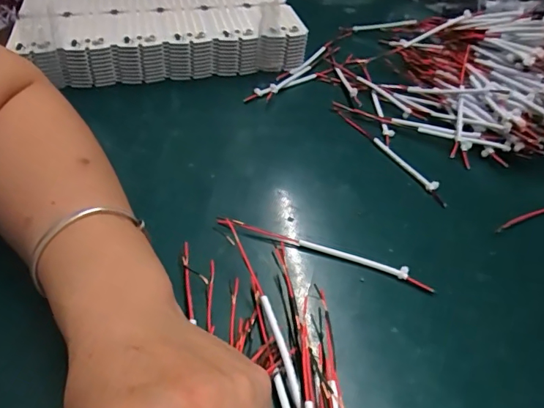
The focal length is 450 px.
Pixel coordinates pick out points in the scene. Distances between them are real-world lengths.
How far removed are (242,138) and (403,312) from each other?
0.693 ft

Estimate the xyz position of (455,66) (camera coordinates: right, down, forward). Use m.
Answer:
(0.185, -0.139, 0.464)

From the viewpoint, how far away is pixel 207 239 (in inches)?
12.61

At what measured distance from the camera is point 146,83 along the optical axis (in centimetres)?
46.5

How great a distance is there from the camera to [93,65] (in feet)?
1.45

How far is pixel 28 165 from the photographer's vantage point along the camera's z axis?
0.28 meters

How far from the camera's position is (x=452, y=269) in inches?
11.88

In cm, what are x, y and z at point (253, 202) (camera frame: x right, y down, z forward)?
(-1.4, -0.1, 34.3)

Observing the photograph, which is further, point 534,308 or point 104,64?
point 104,64

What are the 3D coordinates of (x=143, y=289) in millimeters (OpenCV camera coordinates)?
(-64, 43, 225)

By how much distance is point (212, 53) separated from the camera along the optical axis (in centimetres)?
46.6

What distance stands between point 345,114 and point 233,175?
139 mm

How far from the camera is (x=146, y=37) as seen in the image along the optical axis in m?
0.45

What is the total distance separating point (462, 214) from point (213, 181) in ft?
0.63

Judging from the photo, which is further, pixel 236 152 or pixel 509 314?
pixel 236 152

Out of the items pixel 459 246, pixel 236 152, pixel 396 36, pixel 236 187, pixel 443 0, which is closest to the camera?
pixel 459 246

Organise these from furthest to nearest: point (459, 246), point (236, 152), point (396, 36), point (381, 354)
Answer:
point (396, 36)
point (236, 152)
point (459, 246)
point (381, 354)

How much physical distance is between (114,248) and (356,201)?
187 mm

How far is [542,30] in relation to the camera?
1.353ft

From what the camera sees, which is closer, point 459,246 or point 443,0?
point 459,246

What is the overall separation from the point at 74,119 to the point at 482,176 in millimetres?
323

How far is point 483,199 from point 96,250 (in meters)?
0.29

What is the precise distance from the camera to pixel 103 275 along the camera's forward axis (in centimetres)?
22.4
